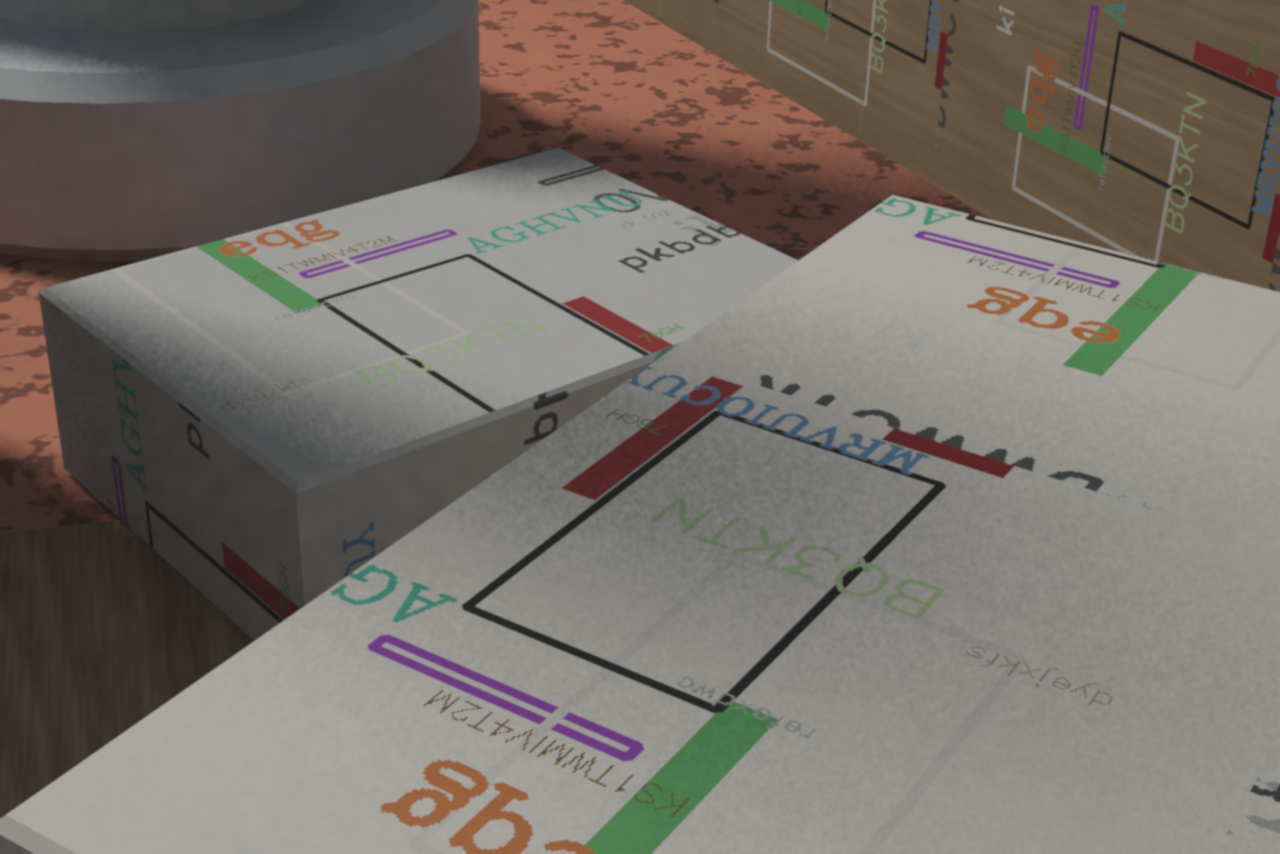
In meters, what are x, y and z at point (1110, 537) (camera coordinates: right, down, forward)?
(0.035, 0.008, 0.140)

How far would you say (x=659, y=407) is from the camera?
0.156 metres

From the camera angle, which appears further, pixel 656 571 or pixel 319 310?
pixel 319 310

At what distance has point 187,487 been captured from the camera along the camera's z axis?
0.237m

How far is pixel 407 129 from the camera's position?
1.146 ft

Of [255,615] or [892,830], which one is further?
[255,615]

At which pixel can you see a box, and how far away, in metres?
(369, 363), 0.239 metres

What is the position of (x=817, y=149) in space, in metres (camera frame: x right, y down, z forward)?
(0.037, -0.058, 0.393)

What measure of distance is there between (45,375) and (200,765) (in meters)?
0.196

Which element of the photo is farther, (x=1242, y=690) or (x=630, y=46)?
(x=630, y=46)

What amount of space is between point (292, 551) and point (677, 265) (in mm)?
77

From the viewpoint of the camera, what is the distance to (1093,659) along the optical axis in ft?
0.416

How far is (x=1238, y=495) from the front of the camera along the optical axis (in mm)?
146

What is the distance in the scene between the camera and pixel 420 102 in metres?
0.351

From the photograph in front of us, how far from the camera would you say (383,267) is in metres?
0.265

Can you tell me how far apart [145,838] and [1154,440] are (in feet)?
0.284

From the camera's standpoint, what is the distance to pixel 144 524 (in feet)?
0.828

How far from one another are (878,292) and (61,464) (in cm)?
14.5
